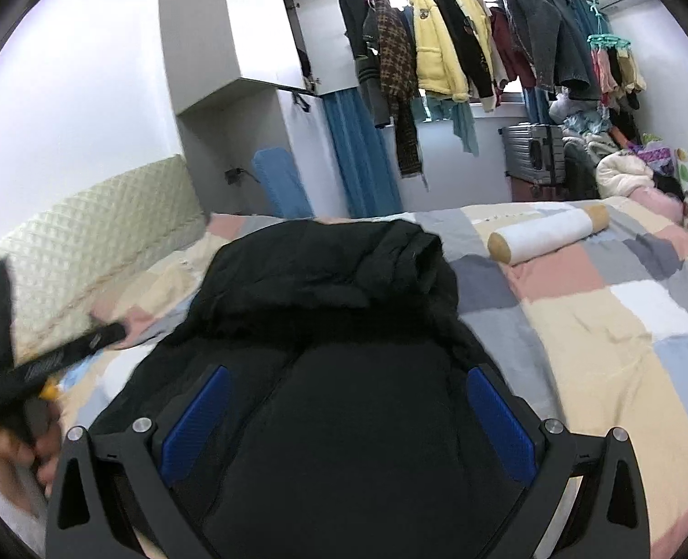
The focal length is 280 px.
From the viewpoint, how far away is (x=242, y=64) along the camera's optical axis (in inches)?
37.52

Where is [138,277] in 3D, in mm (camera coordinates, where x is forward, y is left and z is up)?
(792, 719, 11)

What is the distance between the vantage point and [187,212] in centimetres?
120.0

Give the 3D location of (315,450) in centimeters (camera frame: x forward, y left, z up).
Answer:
(21.5, 2.6, -15.2)

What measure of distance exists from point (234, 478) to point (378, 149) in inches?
88.29

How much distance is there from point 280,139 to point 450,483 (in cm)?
164.3

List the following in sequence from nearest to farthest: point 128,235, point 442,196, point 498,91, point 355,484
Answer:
point 355,484
point 128,235
point 498,91
point 442,196

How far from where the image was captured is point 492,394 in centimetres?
8.3

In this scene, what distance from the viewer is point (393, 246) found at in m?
0.341

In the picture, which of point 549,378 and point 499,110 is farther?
point 499,110

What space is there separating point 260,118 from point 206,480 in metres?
1.682

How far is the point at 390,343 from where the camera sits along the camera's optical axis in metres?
0.338

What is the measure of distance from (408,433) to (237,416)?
0.604ft

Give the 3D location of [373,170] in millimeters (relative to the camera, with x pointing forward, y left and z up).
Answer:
(2129, -235, 871)

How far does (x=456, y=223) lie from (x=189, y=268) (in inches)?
33.56

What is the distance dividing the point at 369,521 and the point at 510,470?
0.495ft

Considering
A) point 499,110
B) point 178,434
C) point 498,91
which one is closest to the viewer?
point 178,434

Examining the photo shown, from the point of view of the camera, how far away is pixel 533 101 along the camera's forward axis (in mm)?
1453

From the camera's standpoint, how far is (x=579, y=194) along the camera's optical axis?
49.80 inches

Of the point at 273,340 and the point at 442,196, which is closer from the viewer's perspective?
the point at 273,340

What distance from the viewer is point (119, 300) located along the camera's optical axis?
2.306 feet

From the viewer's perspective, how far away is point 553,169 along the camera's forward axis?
1324mm

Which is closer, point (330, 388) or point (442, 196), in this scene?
point (330, 388)
